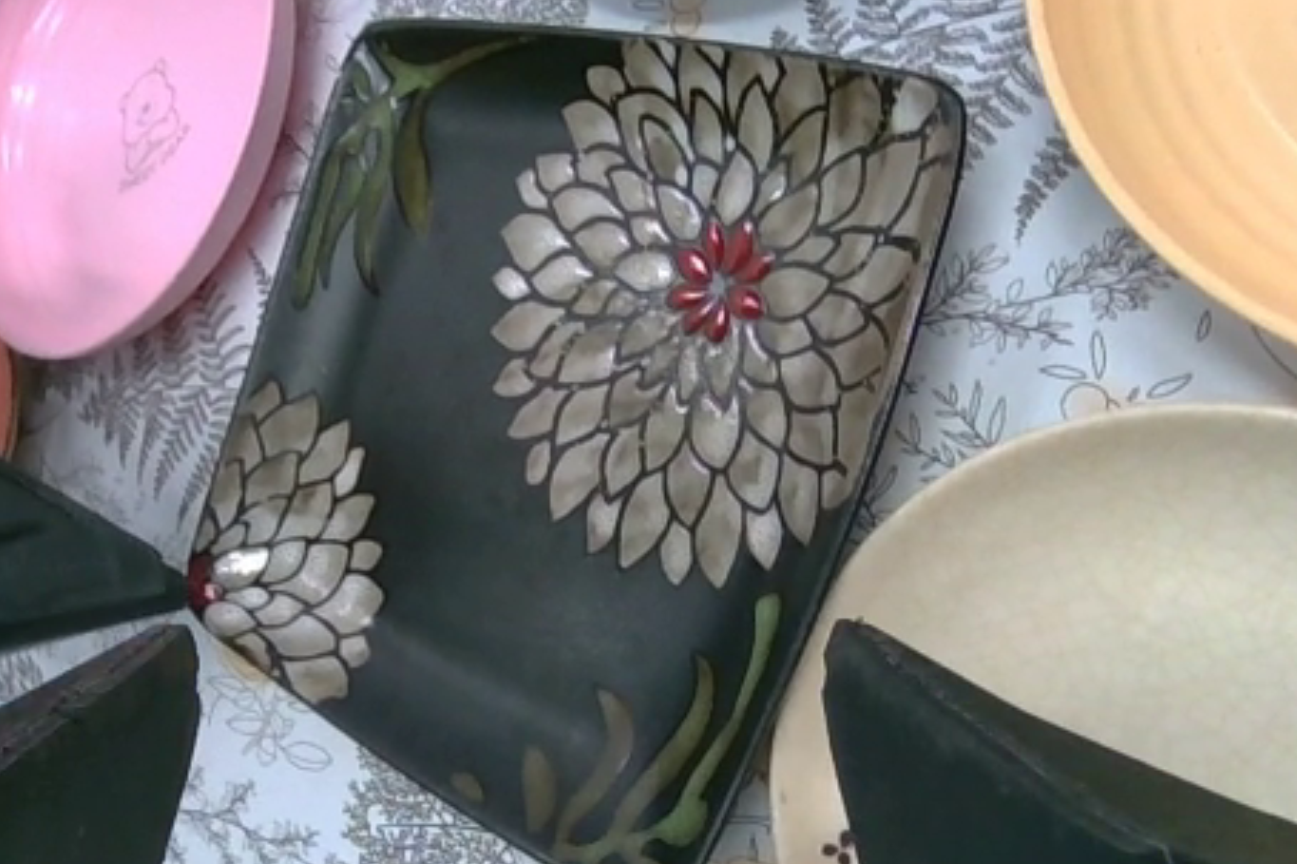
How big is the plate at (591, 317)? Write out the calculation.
Physical span ~ 19.3 cm
Edges: (440, 795), (676, 44)
Span in pixels = sqrt((676 - 440)**2 + (795 - 44)**2) = 787 px
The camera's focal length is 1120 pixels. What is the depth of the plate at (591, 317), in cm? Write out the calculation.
Depth = focal length * physical span / span in pixels = 1120 * 19.3 / 787 = 27.5 cm
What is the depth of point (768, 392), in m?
0.26
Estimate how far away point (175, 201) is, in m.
0.41
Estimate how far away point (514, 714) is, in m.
0.29
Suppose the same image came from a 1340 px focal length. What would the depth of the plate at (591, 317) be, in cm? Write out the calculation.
Depth = focal length * physical span / span in pixels = 1340 * 19.3 / 787 = 32.9 cm
